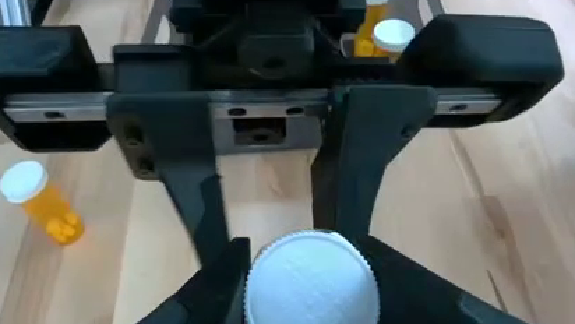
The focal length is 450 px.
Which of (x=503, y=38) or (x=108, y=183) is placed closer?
(x=503, y=38)

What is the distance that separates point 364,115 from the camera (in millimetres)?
134

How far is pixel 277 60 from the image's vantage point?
0.141 meters

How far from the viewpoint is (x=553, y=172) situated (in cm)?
29.5

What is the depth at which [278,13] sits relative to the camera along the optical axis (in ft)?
0.454

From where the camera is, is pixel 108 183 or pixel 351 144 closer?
pixel 351 144

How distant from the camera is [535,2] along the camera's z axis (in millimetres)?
411

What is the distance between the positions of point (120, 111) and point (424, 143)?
0.244 metres

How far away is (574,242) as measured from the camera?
26.3 centimetres

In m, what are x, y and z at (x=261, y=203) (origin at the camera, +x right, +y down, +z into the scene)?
(-0.018, 0.028, 0.303)

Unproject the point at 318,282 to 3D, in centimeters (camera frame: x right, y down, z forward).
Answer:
(0.6, 2.2, 8.2)

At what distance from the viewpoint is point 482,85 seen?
155 millimetres

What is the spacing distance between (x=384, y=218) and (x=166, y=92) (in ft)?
0.636

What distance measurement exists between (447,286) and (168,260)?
9.16 inches

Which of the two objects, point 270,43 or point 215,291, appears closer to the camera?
point 215,291

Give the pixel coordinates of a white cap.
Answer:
(310, 300)

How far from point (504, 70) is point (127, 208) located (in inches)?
10.02

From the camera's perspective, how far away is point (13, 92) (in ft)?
0.449
